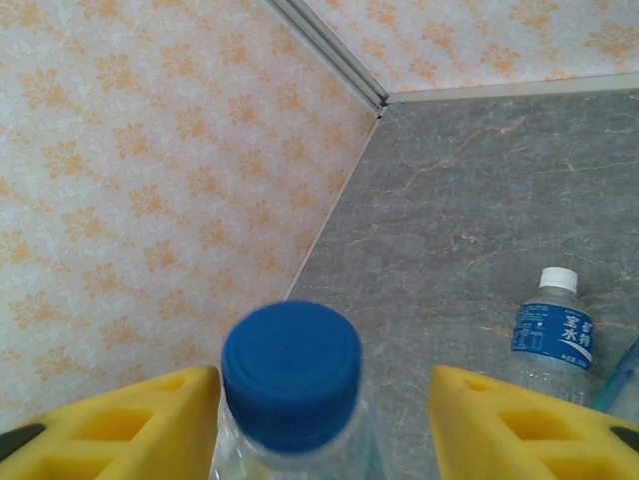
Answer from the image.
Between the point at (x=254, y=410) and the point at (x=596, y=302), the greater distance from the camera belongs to the point at (x=596, y=302).
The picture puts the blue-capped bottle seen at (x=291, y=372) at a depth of 8.2 centimetres.
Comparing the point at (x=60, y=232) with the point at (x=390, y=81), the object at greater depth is the point at (x=390, y=81).
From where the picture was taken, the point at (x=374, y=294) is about 57.6 centimetres away.
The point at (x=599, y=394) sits 31.9 centimetres from the camera.
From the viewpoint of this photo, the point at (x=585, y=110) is 46.8 centimetres away.
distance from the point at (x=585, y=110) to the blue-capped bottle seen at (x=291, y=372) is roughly 53.6 centimetres
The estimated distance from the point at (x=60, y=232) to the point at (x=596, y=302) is 67.4 centimetres.
